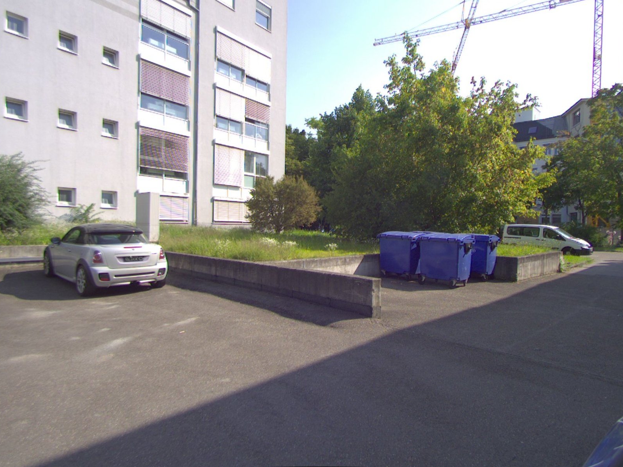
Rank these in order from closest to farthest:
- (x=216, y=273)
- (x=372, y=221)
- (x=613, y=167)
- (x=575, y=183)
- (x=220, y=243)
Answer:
1. (x=216, y=273)
2. (x=220, y=243)
3. (x=372, y=221)
4. (x=613, y=167)
5. (x=575, y=183)

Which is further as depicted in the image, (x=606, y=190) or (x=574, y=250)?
(x=606, y=190)

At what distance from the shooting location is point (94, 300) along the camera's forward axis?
7359mm

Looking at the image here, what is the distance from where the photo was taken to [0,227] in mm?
10735

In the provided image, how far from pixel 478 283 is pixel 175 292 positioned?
777cm

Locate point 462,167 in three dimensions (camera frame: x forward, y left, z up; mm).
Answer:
(14896, -5899, 2489)

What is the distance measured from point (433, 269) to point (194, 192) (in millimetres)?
14700

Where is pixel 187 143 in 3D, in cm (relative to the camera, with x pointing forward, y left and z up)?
(2052, 654, 459)

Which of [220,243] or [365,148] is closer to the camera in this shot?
[220,243]

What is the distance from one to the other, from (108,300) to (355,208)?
10887mm

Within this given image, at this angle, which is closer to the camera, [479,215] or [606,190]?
[479,215]

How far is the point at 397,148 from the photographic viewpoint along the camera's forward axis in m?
17.2

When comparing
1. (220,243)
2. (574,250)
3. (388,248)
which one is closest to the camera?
(220,243)

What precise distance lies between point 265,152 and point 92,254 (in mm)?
18040

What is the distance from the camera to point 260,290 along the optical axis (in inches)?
303

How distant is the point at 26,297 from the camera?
7.44 metres

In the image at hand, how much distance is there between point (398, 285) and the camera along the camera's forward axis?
384 inches

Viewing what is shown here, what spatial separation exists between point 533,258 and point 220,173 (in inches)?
643

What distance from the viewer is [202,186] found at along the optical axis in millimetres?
21277

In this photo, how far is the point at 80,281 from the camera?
792 cm

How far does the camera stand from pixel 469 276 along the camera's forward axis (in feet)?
33.0

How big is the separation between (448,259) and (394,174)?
6406 millimetres

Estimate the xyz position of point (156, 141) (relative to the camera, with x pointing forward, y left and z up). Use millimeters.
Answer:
(19036, 7594, 4348)
